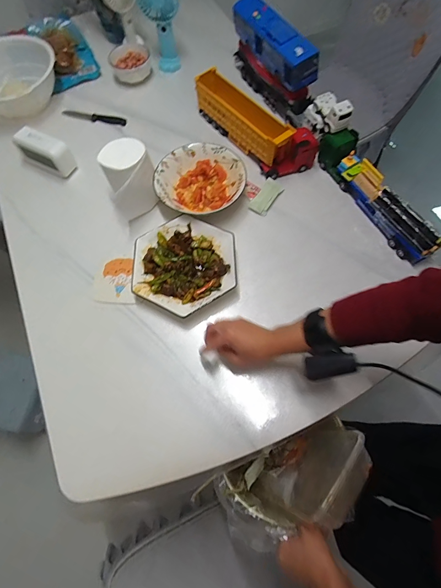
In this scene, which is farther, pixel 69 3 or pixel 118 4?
pixel 69 3

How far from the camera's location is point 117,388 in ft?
1.887

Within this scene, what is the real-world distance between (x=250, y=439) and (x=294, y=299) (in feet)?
0.874

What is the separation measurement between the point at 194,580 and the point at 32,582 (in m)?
1.233

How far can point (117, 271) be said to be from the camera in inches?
25.63

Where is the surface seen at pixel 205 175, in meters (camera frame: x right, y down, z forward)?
(-0.034, -0.264, 0.711)

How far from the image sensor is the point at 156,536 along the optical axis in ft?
2.350

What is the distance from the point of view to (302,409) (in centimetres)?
54.2

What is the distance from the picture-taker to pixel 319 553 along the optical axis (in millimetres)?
417

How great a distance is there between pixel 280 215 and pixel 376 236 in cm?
20.6

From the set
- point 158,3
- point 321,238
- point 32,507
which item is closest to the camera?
point 321,238

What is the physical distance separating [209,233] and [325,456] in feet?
1.516

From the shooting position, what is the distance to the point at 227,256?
24.57 inches

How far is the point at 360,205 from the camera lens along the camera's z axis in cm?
68.4

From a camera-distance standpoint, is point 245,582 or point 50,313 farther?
point 245,582

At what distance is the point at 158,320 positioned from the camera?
0.616 meters

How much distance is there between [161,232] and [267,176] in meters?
0.283

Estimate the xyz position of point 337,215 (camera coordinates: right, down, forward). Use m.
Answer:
(0.260, -0.174, 0.707)

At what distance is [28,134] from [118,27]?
46.7 centimetres

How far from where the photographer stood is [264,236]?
672 mm

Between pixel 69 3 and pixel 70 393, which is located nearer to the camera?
pixel 70 393

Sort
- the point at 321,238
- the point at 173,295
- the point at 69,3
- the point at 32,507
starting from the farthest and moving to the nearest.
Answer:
the point at 32,507
the point at 69,3
the point at 321,238
the point at 173,295

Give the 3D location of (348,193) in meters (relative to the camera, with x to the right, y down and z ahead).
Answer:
(0.284, -0.223, 0.707)
